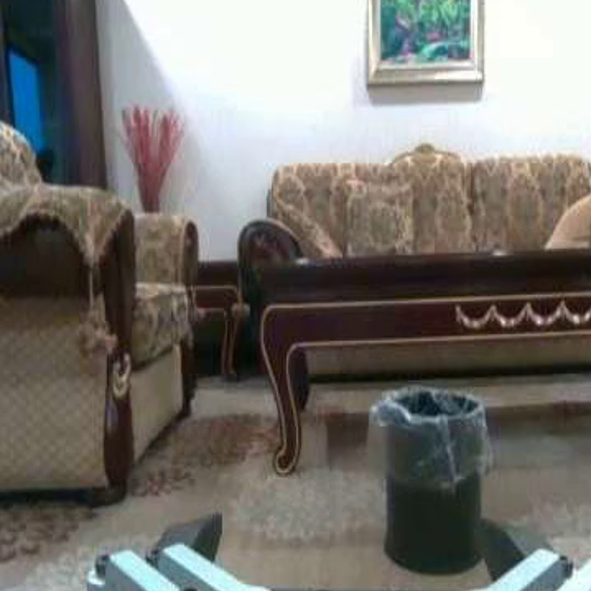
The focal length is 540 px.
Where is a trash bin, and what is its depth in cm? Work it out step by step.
Pixel: (427, 430)
Opposite edges: (386, 485), (482, 473)
Span in pixels = sqrt((482 - 386)^2 + (485 - 473)^2) = 97 px
Real span ≈ 20.5 cm
Depth = focal length * real span / span in pixels = 540 * 20.5 / 97 = 114.1 cm
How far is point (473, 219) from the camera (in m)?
3.343
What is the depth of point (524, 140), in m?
3.549
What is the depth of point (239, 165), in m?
3.581
